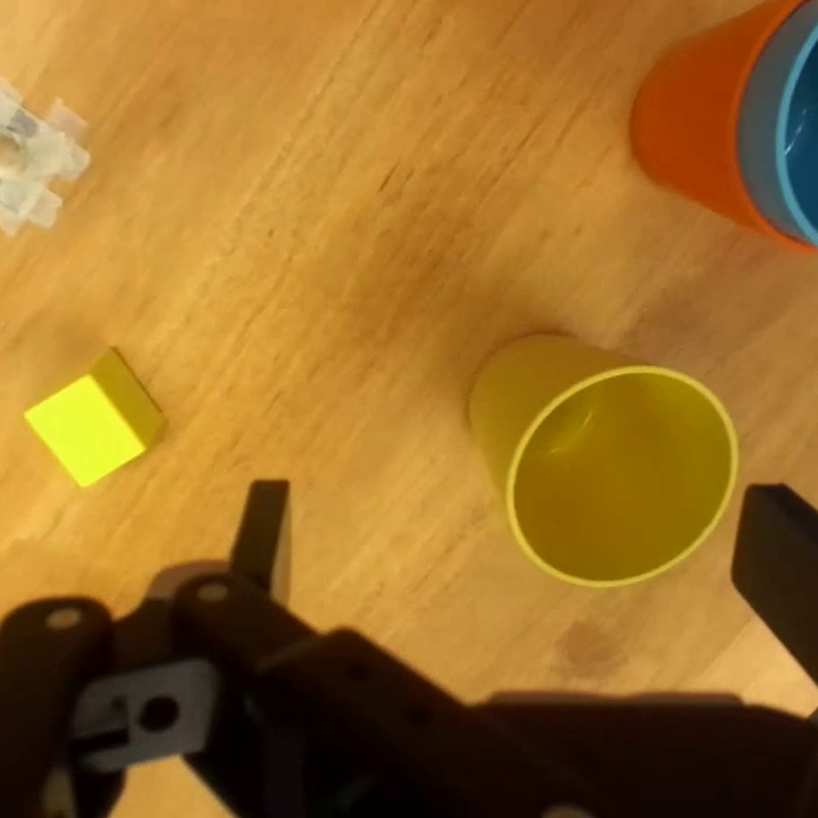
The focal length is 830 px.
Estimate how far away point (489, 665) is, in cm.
38.7
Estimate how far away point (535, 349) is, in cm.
30.8
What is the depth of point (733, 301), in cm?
34.1
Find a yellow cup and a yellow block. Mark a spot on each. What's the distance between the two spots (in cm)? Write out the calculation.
Yellow cup: at (611, 477), depth ≈ 32.3 cm
Yellow block: at (96, 420), depth ≈ 29.1 cm
Offset in the image plane ≈ 19.1 cm
Depth offset = 32.3 - 29.1 = 3.2 cm
Total distance = sqrt(offset in the image plane^2 + depth offset^2) = sqrt(19.1^2 + 3.2^2) = 19.4 cm
